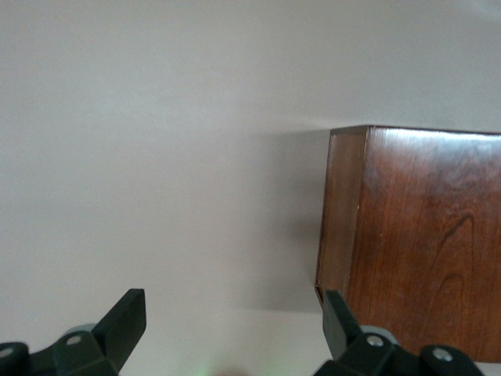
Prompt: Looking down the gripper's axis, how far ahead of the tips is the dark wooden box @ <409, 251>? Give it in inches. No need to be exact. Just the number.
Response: 10

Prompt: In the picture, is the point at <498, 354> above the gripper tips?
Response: no

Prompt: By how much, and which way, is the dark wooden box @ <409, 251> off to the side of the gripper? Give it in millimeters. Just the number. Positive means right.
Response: 235

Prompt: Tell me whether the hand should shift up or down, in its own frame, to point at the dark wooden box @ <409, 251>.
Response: down

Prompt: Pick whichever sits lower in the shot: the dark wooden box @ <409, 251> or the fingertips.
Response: the fingertips

